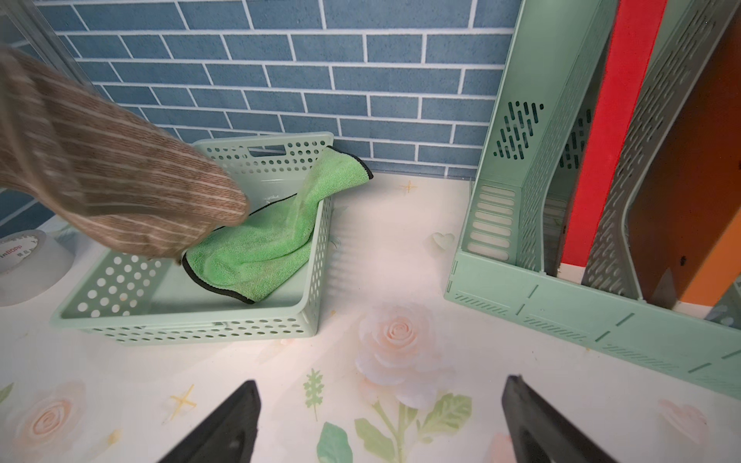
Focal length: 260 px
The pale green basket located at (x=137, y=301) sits 38.9 cm from the gripper's fingertips.
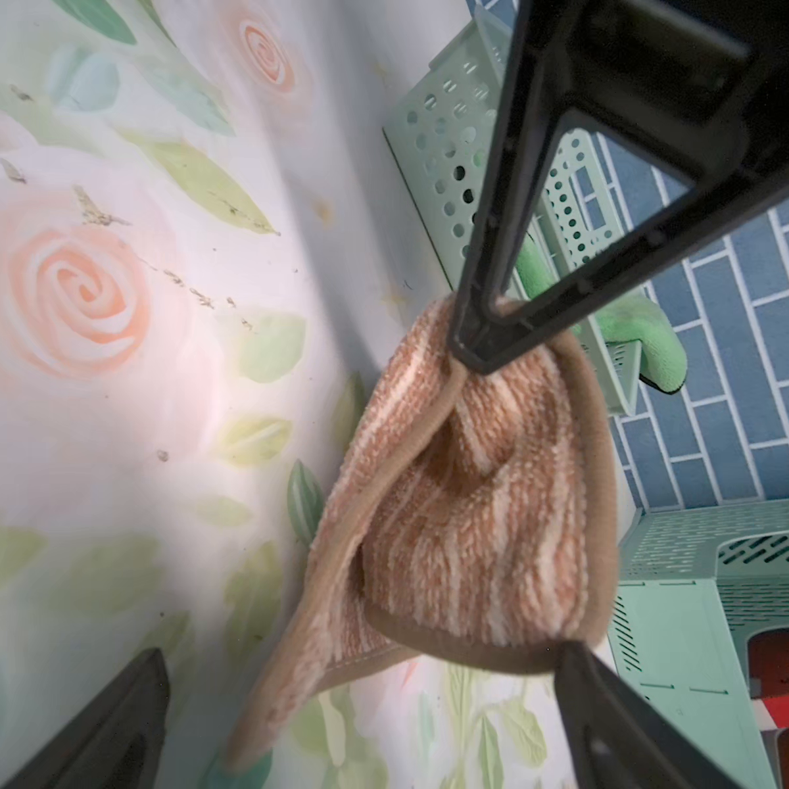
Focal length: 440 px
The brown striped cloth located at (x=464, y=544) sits 4.6 cm from the gripper's fingertips.
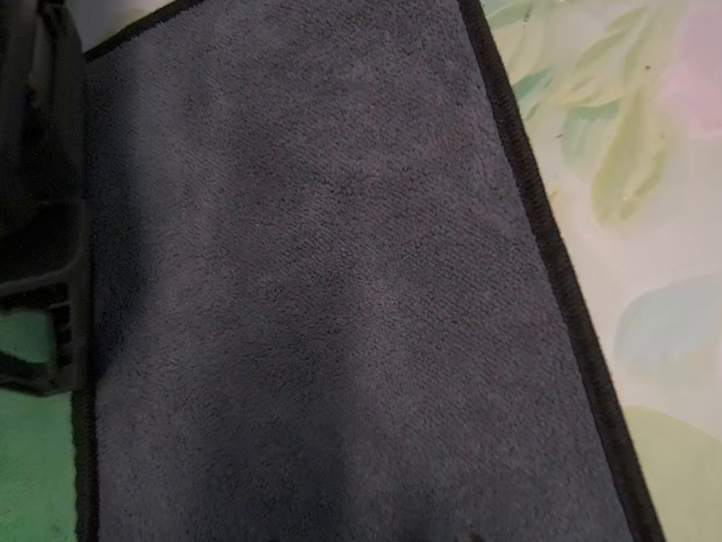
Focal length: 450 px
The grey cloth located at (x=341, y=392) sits 5.5 cm from the gripper's fingertips.
